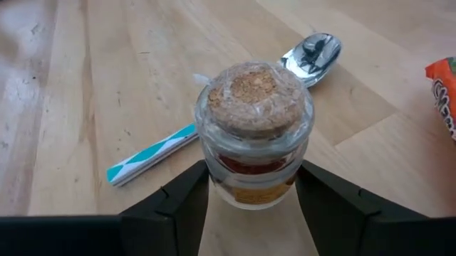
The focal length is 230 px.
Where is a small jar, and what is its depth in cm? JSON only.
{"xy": [254, 110], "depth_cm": 7.3}
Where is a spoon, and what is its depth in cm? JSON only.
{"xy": [309, 60], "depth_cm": 15.9}
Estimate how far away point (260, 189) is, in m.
0.087
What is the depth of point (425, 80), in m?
0.150
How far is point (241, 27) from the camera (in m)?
0.231
